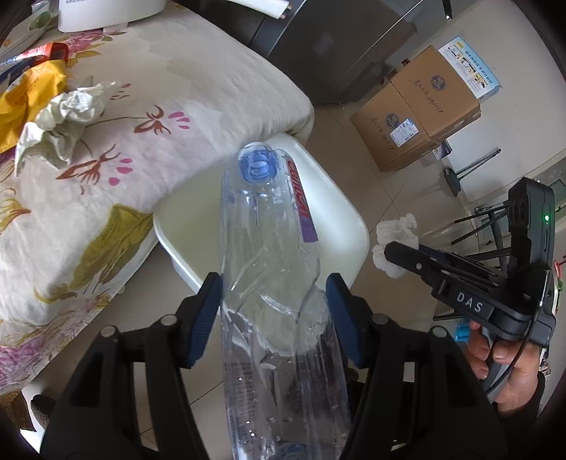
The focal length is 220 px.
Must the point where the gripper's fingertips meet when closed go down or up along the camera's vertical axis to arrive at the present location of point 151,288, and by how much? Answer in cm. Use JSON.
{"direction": "down", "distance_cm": 9.5}

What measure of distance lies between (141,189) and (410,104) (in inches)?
39.26

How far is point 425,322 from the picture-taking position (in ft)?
2.531

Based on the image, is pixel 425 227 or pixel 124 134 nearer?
pixel 124 134

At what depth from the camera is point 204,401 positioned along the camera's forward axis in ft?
1.078

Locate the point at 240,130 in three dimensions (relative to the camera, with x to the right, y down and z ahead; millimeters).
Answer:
(-31, -86, 190)

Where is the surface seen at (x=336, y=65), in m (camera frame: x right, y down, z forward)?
(0.198, -0.498, 0.537)

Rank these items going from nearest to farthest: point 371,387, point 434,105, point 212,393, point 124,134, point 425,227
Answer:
1. point 371,387
2. point 124,134
3. point 212,393
4. point 434,105
5. point 425,227

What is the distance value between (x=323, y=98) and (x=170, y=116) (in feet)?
2.534

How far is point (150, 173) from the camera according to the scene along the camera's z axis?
137 mm

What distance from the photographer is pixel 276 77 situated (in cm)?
25.7

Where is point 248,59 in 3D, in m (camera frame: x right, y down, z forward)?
(-0.036, -0.235, 0.249)

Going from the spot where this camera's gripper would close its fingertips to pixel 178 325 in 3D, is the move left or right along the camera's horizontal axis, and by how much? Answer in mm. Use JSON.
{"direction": "left", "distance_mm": 36}

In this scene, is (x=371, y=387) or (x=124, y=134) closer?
(x=371, y=387)

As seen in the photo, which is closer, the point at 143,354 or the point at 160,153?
the point at 143,354

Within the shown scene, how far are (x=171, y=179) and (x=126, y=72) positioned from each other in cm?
15.9

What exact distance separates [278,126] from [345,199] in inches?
5.64

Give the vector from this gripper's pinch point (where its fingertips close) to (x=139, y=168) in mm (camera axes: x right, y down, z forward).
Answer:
(-97, -74, 3)

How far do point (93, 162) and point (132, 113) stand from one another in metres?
0.059

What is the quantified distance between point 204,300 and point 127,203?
3.56 inches

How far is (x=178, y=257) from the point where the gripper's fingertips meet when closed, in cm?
9.3

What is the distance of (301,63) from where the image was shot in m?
0.448

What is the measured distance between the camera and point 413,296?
0.763m

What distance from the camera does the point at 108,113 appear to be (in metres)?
0.132

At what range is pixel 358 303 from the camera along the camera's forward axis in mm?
85

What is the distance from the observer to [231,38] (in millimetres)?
260

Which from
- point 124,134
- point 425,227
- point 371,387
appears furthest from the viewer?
point 425,227
